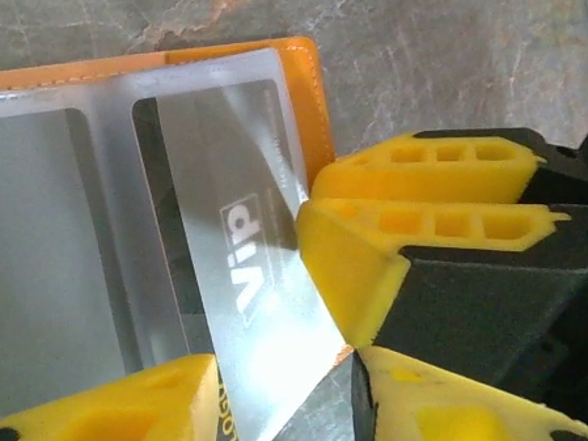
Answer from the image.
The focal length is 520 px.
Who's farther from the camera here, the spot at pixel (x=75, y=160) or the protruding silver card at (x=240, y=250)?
The protruding silver card at (x=240, y=250) is further.

